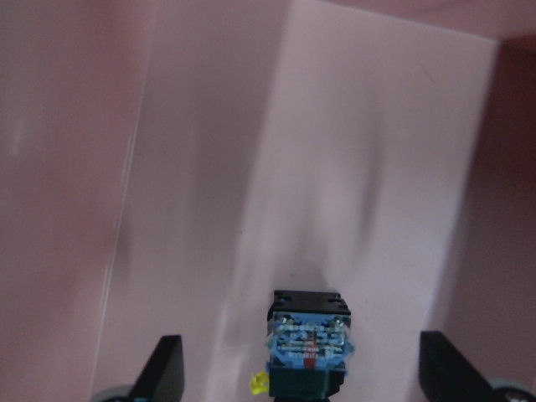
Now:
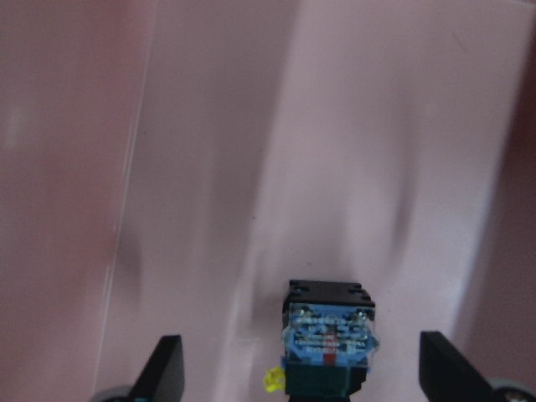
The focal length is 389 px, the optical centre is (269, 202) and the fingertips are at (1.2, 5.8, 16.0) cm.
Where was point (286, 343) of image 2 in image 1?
[269, 349]
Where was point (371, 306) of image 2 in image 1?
[348, 314]
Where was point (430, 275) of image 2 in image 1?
[404, 285]
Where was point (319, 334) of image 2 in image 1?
[300, 340]
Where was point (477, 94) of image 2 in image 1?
[445, 120]
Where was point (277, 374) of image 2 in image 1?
[262, 377]
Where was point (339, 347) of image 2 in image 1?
[318, 352]
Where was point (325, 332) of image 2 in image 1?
[305, 339]
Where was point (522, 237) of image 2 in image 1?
[487, 250]
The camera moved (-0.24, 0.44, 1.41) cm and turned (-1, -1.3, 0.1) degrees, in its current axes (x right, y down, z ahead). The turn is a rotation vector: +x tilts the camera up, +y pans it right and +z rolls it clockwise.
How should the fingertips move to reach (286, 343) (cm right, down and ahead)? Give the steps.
In image 1: (269, 349)
Lens distortion: small
Corrected for the turn = (269, 349) rotated by (1, 1.3, -0.1) degrees = (278, 341)
Disparity in x = 278 − 286 = -8 px, too small to triangulate
Depth by eye ≈ 14.9 cm
Right of the camera = (x − centre x) × depth ÷ focal length = (286 − 269) × 14.9 ÷ 389 = 0.7 cm
Down from the camera = (y − centre y) × depth ÷ focal length = (343 − 202) × 14.9 ÷ 389 = 5.4 cm
From the fingertips = (right, down, depth) − fingertips = (0.7, 5.4, 14.9) − (1.2, 5.8, 16.0) = (-0.5, -0.4, -1.1) cm
If I closed now, would that point be between the fingertips? yes
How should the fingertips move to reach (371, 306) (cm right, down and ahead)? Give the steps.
In image 1: (348, 314)
Lens distortion: small
Corrected for the turn = (348, 314) rotated by (1, 1.3, -0.1) degrees = (357, 307)
Disparity in x = 357 − 371 = -14 px
Pixels from centre = 357 − 269 = 88 px
Depth = (focal length × move right − pixels from centre × move ahead) ÷ disparity = (389 × (-0.24) − 88 × 1.41) ÷ (-14) = (-93.36 − 124.08) ÷ (-14) = -217.44 ÷ (-14) = 15.5 cm
Right of the camera = (x − centre x) × depth ÷ focal length = (371 − 269) × 15.5 ÷ 389 = 4.1 cm
Down from the camera = (y − centre y) × depth ÷ focal length = (306 − 202) × 15.5 ÷ 389 = 4.1 cm
From the fingertips = (right, down, depth) − fingertips = (4.1, 4.1, 15.5) − (1.2, 5.8, 16.0) = (2.9, -1.7, -0.5) cm
If I closed now, would that point be between the fingertips? maybe
